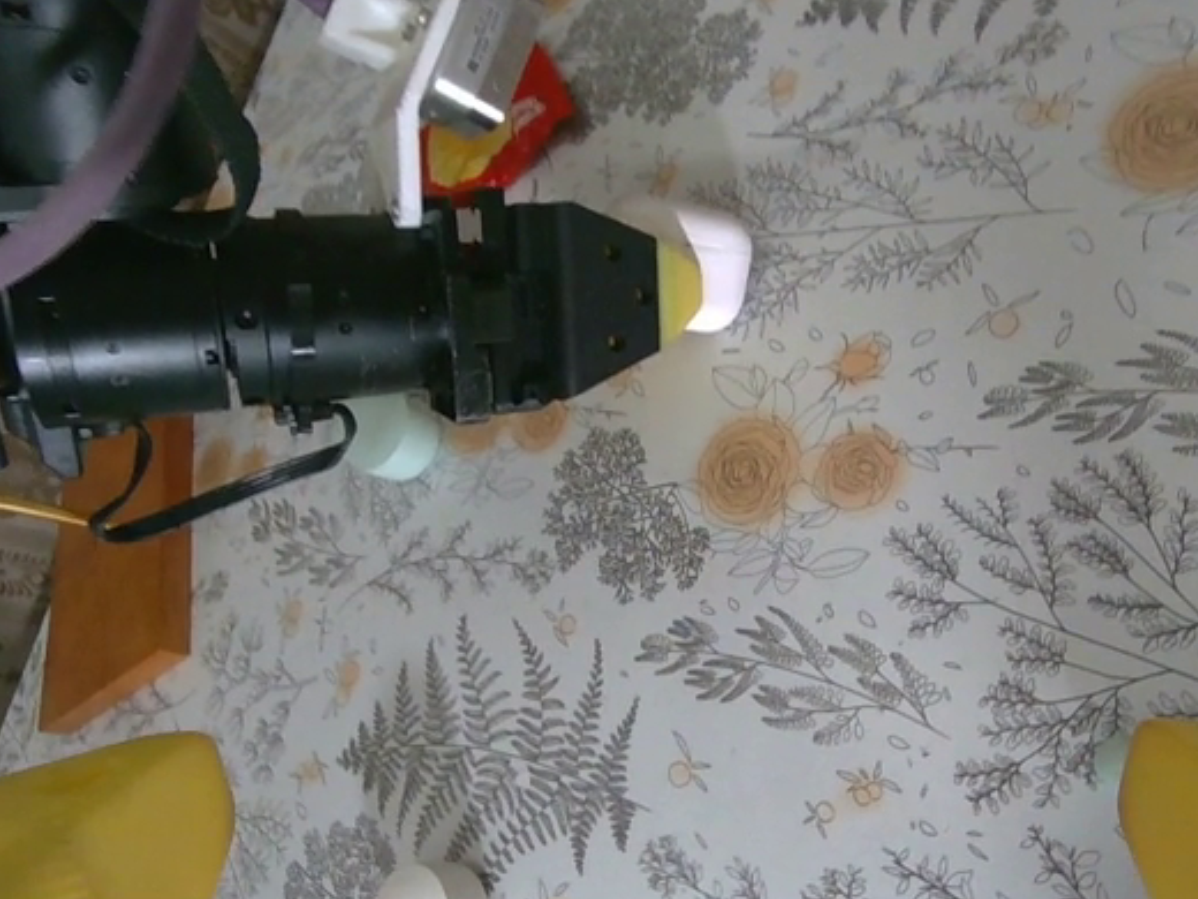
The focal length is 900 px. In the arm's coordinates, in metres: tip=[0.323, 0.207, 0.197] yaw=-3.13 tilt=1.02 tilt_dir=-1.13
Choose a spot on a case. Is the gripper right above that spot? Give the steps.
Case: at (710, 263)
Where the gripper would land: (1069, 816)
Gap right in the image ≈ -0.077 m
Gap up in the image ≈ 0.181 m
Image right, in the arm's axes = (cos(yaw), sin(yaw)) = (cos(-3.13), sin(-3.13)) = (-1.000, -0.012)
Image up, in the arm's axes = (-sin(yaw), cos(yaw)) = (0.012, -1.000)
Move = gap right * image right + gap up * image up = -0.077 * (-1.000, -0.012) + 0.181 * (0.012, -1.000) = (0.079, -0.180) m
New position = tip + move = (0.323, 0.207) + (0.079, -0.180) = (0.402, 0.027) m
Length of the move = sqrt(0.079^2 + (-0.180)^2) = 0.197 m
Lined up (within 0.02 m)? 0.197 >= 0.02, so no
